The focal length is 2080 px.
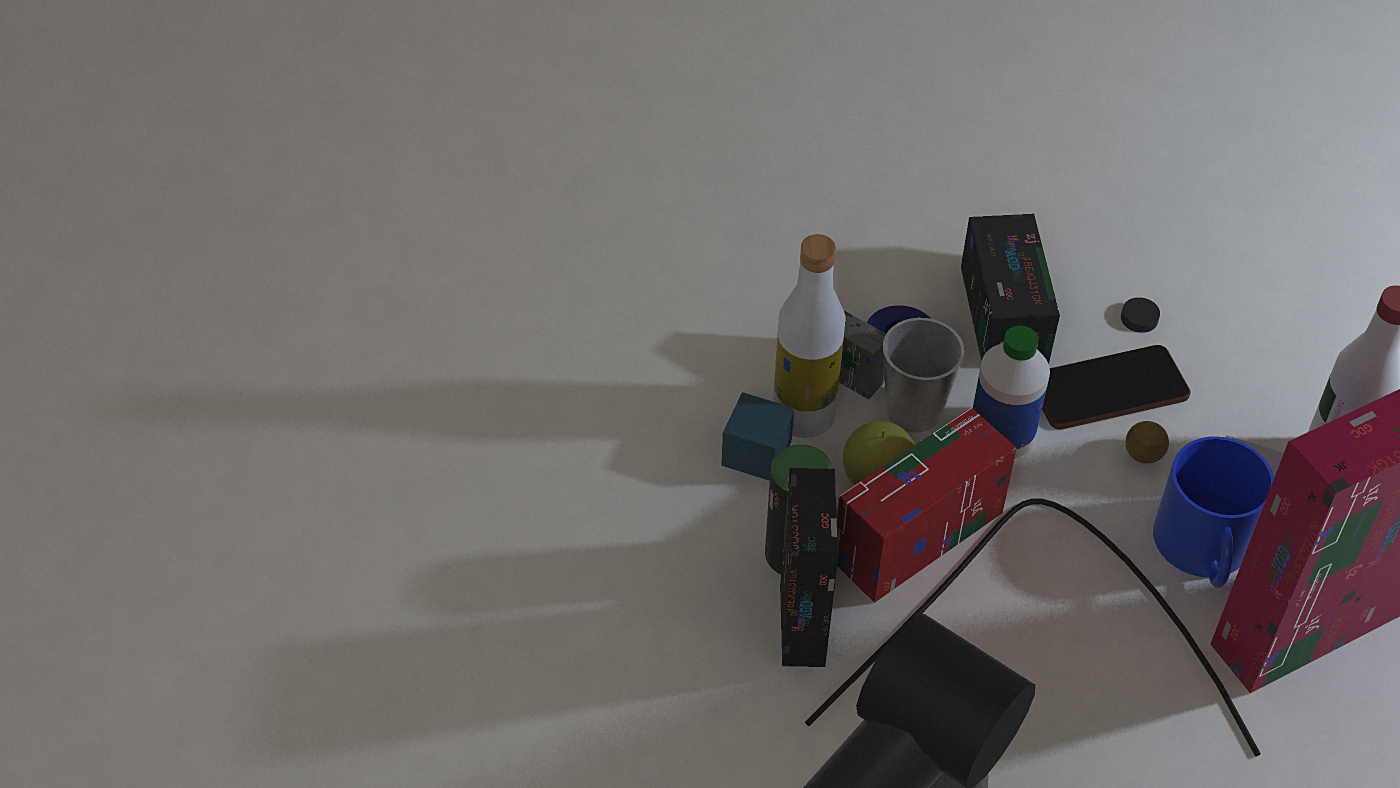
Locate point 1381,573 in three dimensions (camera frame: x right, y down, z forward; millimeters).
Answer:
(569, 150, 1738)

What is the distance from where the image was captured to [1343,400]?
1845 mm

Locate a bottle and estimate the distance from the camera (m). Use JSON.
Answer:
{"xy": [1013, 387], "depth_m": 1.867}

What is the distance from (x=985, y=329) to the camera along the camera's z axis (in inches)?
78.36

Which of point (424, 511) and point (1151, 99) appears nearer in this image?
point (424, 511)

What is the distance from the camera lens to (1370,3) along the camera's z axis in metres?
2.361

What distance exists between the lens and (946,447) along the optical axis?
1.827 m

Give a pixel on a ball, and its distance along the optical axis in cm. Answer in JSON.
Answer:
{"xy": [1147, 442], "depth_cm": 191.5}

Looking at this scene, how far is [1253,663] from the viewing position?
1765mm

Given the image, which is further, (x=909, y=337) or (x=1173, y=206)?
(x=1173, y=206)

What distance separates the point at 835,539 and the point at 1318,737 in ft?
1.510

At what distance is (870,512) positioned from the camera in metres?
1.782

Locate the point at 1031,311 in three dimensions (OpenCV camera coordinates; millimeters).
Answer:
(313, -78, 1962)

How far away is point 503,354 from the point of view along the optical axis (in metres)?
2.016

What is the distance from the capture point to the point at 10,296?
205.3 cm

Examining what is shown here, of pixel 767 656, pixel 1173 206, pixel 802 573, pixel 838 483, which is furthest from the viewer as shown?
pixel 1173 206

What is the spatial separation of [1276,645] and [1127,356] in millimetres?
379

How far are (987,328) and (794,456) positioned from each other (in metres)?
0.305

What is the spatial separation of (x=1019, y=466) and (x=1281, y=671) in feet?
1.000
